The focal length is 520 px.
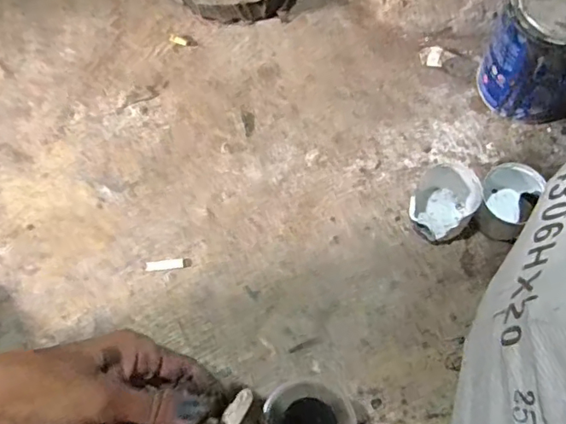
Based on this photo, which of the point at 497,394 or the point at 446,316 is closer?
the point at 497,394

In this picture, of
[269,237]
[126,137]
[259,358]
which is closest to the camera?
[259,358]

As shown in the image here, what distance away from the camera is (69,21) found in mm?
675

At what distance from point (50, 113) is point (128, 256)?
0.673 feet

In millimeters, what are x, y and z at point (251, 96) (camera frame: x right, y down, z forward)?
(-35, -132, 623)

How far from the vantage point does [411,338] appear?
502 mm

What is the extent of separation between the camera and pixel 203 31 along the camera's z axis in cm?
65.5

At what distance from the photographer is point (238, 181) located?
0.58 meters

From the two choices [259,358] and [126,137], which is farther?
[126,137]

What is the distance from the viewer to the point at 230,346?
19.84 inches

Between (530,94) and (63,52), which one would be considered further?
(63,52)

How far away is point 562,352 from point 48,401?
0.27 m

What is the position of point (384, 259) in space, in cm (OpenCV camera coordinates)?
(10.6, 5.0, 53.6)

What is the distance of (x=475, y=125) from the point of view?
0.59m

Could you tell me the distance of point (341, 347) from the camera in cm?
50.2

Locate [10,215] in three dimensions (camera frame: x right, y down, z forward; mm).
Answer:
(-286, 5, 578)

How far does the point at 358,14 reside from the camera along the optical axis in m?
0.67

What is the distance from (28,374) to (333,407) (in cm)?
26.8

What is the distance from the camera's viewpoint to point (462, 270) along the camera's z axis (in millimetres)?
527

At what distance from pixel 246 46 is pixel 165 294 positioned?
31.4 cm

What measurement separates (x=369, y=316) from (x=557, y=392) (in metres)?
0.26

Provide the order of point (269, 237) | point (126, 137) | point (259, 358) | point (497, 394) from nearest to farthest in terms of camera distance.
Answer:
point (497, 394) < point (259, 358) < point (269, 237) < point (126, 137)

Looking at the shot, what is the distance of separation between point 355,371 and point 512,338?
21.4 centimetres
